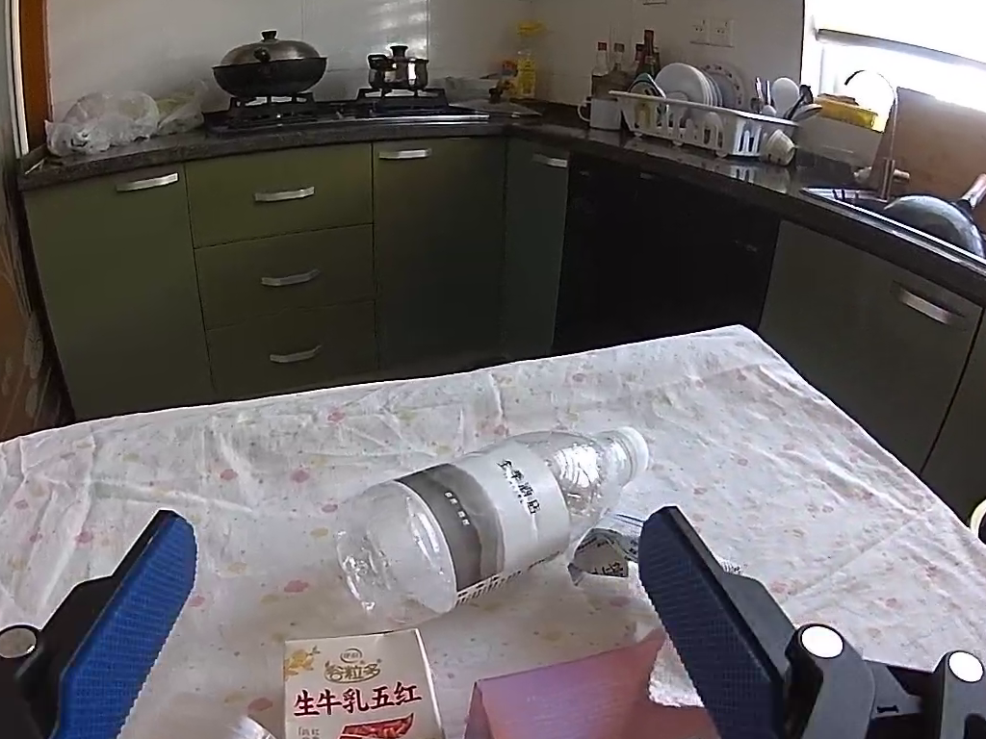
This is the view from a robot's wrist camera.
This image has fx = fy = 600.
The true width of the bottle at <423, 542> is 57 millimeters.
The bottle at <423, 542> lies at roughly 229 millimeters from the camera.
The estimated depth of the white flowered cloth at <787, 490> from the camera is 316 millimeters.
